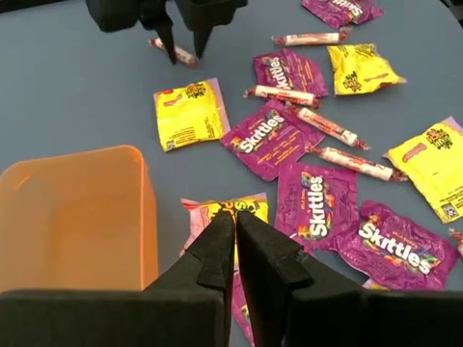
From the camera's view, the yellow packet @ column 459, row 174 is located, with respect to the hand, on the right.
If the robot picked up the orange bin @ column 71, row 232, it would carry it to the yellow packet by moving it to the right in the frame.
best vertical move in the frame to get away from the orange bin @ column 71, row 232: up
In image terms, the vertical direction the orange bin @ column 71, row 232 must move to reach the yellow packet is up.
